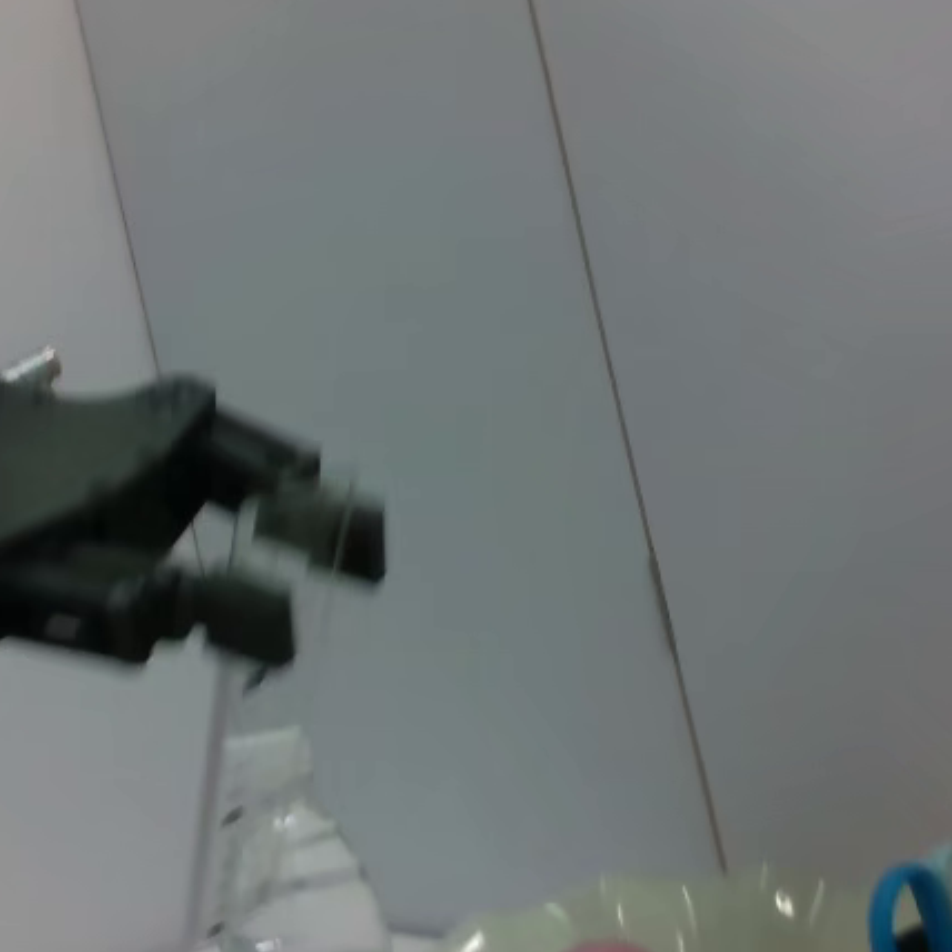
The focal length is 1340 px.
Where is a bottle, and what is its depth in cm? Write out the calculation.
Position in the image: (305, 946)
Edges: (228, 912), (368, 886)
Size in pixels = √((368 − 228)² + (912 − 886)²) = 142 px
Actual size ≈ 5.0 cm
Distance = focal length × actual size / size in pixels = 1340 × 5.0 / 142 = 47.2 cm
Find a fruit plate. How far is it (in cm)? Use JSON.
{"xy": [766, 946], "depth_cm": 61.2}
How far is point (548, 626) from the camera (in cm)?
72.9
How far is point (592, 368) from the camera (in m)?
0.678
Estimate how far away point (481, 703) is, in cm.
77.9
